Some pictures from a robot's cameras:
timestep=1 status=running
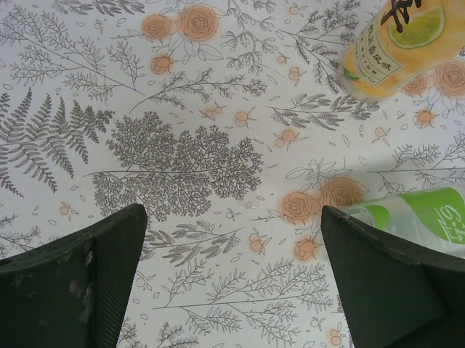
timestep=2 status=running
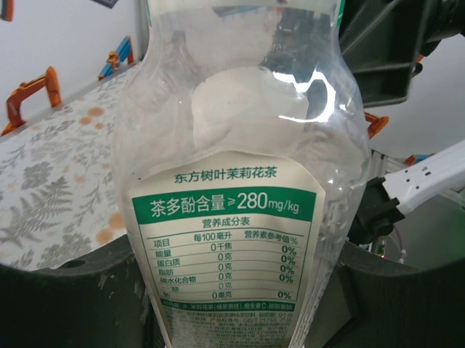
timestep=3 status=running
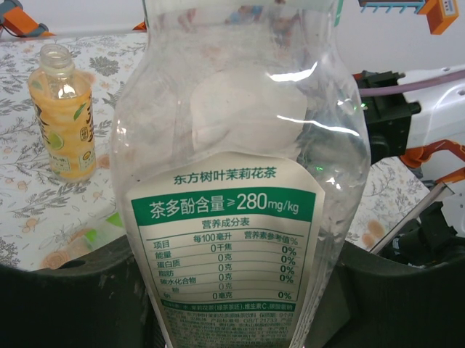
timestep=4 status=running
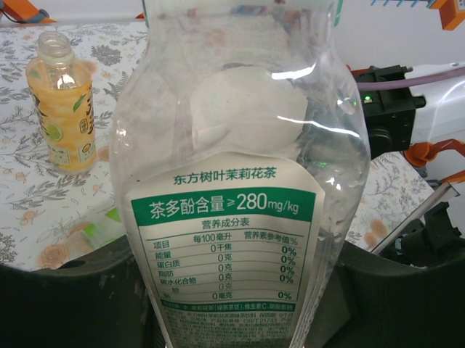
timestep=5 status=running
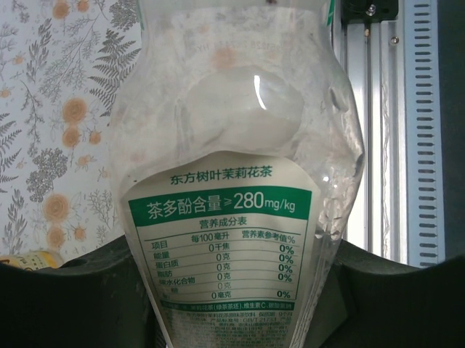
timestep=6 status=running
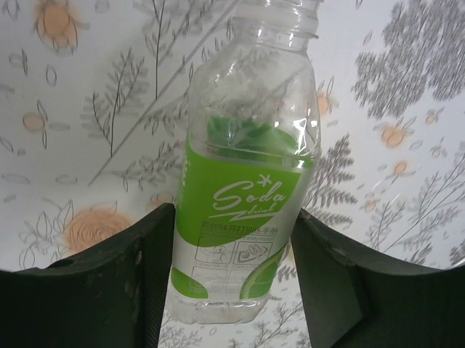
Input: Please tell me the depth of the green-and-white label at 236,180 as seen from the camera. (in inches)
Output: 4.2 inches
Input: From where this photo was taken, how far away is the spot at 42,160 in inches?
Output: 5.9 inches
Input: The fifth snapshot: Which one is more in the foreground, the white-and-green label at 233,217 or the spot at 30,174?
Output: the white-and-green label at 233,217
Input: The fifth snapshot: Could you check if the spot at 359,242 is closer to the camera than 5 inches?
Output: no
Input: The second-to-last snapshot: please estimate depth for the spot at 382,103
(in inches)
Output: 14.3 inches
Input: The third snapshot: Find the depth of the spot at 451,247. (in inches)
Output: 17.8 inches
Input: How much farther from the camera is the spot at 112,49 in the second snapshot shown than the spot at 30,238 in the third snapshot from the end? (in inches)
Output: 18.3 inches
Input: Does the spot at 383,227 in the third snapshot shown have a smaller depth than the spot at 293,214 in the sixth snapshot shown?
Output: no
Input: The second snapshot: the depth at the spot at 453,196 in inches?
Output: 27.5 inches
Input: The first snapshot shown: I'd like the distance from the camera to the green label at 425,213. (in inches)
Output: 8.2 inches
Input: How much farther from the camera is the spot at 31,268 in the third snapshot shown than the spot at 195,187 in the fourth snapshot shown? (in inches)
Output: 11.3 inches
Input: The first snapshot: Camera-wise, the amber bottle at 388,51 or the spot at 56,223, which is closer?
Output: the amber bottle at 388,51
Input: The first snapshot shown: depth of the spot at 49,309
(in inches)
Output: 2.7 inches
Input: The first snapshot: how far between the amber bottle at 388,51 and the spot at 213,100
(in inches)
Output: 5.9 inches
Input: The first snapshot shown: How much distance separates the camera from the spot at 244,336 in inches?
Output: 9.8 inches
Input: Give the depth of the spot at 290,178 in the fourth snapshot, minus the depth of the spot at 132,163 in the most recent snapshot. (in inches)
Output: -3.5 inches
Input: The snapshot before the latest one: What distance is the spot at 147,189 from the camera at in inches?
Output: 2.4 inches
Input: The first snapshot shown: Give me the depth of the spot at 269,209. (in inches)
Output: 10.3 inches
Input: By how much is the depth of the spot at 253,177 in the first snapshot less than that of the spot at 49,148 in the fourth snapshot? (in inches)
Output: 4.3 inches
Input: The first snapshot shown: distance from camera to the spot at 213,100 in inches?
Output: 10.7 inches
